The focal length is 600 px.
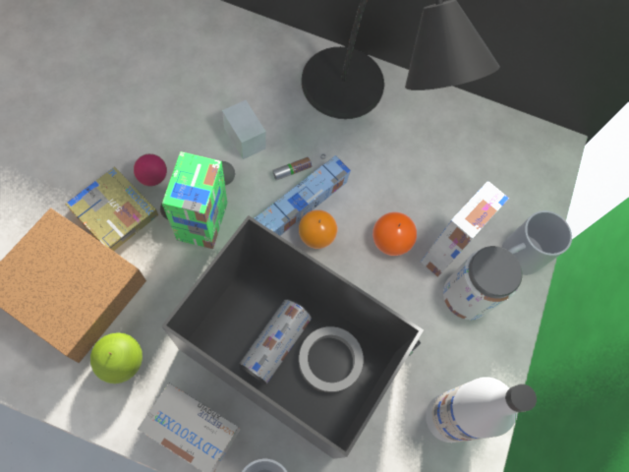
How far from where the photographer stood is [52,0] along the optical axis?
1199mm

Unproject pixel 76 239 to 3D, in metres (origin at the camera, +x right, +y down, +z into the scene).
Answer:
(-0.379, 0.005, 0.956)

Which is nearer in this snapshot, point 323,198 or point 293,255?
point 293,255

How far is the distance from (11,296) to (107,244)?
16.4 cm

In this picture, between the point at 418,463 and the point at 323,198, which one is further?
the point at 323,198

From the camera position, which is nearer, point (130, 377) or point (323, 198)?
point (130, 377)

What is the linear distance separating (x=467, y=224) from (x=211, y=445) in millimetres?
486

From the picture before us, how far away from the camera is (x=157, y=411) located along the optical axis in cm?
86.9

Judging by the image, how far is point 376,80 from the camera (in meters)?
1.166

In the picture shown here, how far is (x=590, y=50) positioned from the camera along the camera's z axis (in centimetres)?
99.3

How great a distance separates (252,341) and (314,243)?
7.56 inches

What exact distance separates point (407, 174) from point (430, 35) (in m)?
0.408

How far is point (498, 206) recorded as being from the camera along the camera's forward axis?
2.928 feet

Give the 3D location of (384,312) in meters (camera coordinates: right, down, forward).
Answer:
(0.101, 0.109, 0.860)

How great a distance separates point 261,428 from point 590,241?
94.7cm

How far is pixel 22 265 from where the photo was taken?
3.064ft

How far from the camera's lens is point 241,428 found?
3.069 ft

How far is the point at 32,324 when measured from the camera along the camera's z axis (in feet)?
2.964

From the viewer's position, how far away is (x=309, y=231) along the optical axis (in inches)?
39.47

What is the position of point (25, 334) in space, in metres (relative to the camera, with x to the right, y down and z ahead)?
(-0.463, 0.158, 0.962)

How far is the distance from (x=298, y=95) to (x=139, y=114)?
0.302 meters
